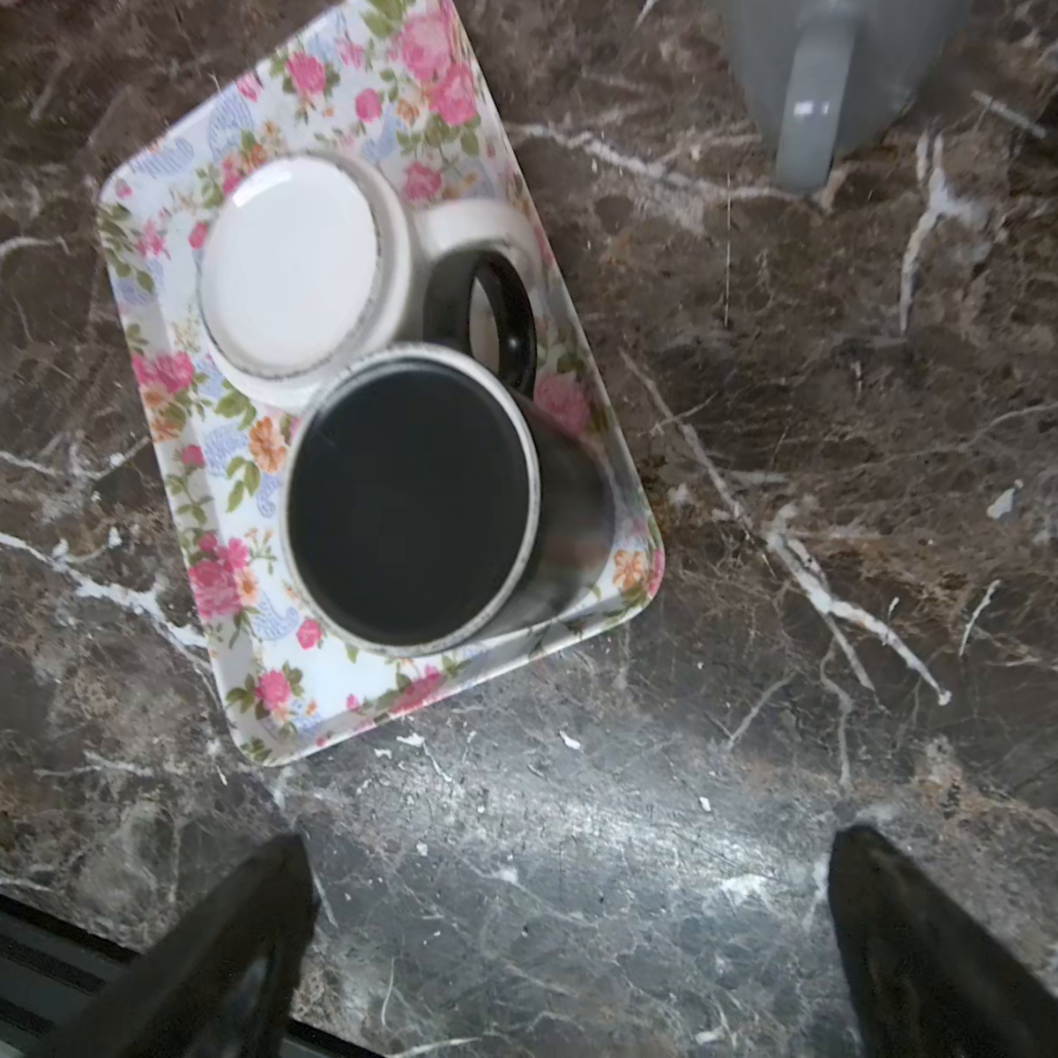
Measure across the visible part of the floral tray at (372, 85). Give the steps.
True span ≈ 30.0 cm
Opposite edges: (235, 81), (466, 687)
Span in pixels = √((466 − 235)² + (687 − 81)²) = 649 px
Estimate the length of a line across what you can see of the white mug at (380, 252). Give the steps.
True span ≈ 11.0 cm
Opposite edges: (201, 312), (514, 209)
Span in pixels = √((514 − 201)² + (312 − 209)²) = 330 px
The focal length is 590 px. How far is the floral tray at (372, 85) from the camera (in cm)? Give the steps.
Distance = focal length × true span ÷ span in pixels = 590 × 30.0 ÷ 649 = 27.3 cm
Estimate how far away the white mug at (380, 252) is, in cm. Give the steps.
Distance = focal length × true span ÷ span in pixels = 590 × 11.0 ÷ 330 = 19.7 cm
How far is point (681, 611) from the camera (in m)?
0.235
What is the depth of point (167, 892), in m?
0.294
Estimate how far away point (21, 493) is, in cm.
33.6
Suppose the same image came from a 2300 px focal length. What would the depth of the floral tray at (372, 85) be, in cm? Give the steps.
Distance = focal length × true span ÷ span in pixels = 2300 × 30.0 ÷ 649 = 106.3 cm
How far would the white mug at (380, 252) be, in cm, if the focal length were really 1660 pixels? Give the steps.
Distance = focal length × true span ÷ span in pixels = 1660 × 11.0 ÷ 330 = 55.3 cm
